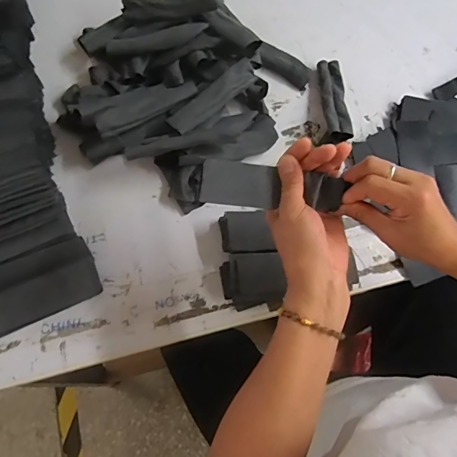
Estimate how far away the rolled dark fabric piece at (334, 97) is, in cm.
62.6
